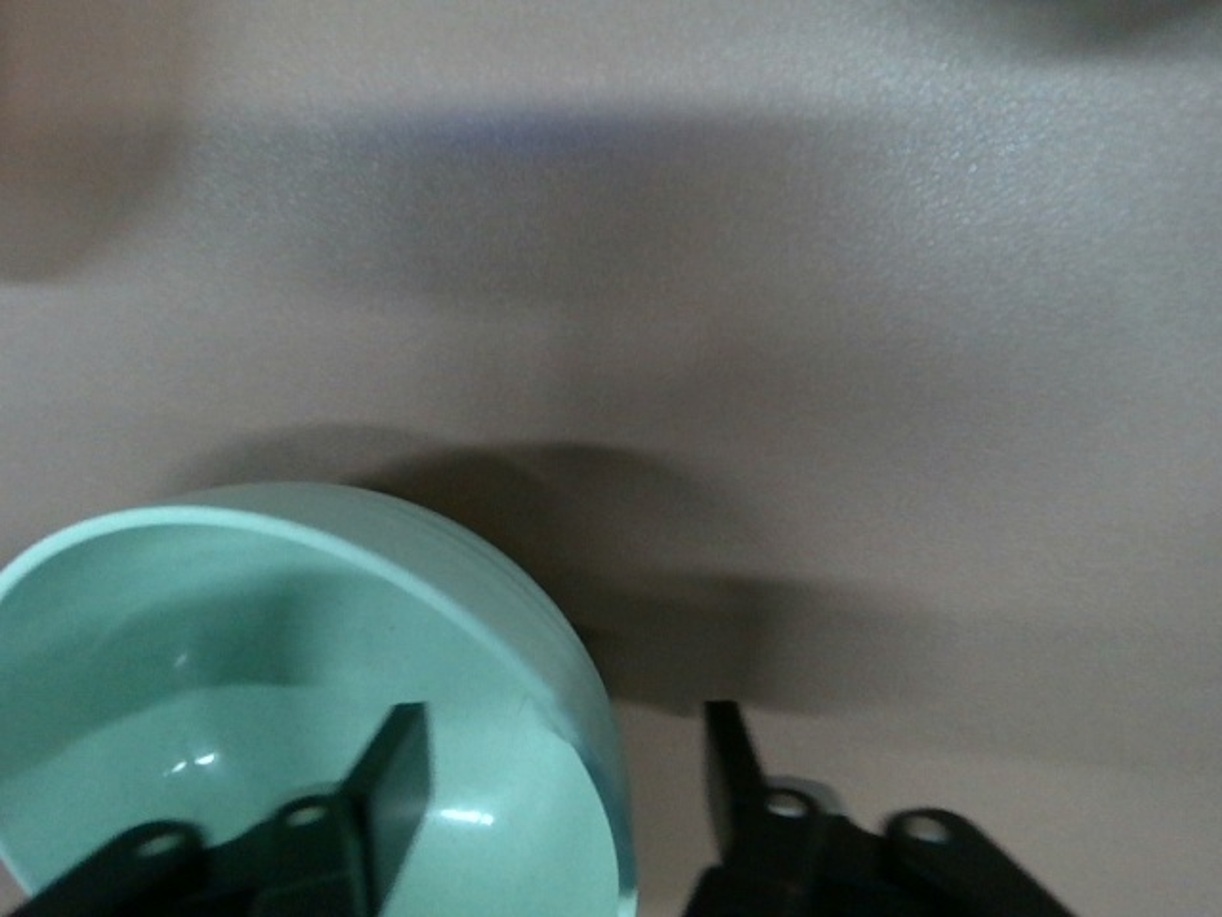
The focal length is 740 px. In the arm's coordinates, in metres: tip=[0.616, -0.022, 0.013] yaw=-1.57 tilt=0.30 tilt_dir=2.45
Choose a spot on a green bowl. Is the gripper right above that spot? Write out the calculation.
Green bowl: pixel (249, 669)
Where the gripper would land: (589, 670)
Error right in the picture ≈ -0.088 m
Error up in the picture ≈ -0.002 m
Picture right, in the arm's axes = (cos(yaw), sin(yaw)) = (cos(-1.57), sin(-1.57)) = (0.001, -1.000)
Picture up, in the arm's axes = (-sin(yaw), cos(yaw)) = (1.000, 0.001)
Move = error right × picture right + error up × picture up = -0.088 × (0.001, -1.000) + (-0.002) × (1.000, 0.001) = (-0.002, 0.088) m
Target = tip + move = (0.616, -0.022) + (-0.002, 0.088) = (0.614, 0.066) m
Length of the move = √((-0.002)² + 0.088²) = 0.088 m
Lined up (within 0.02 m)? 0.088 ≥ 0.02, so no
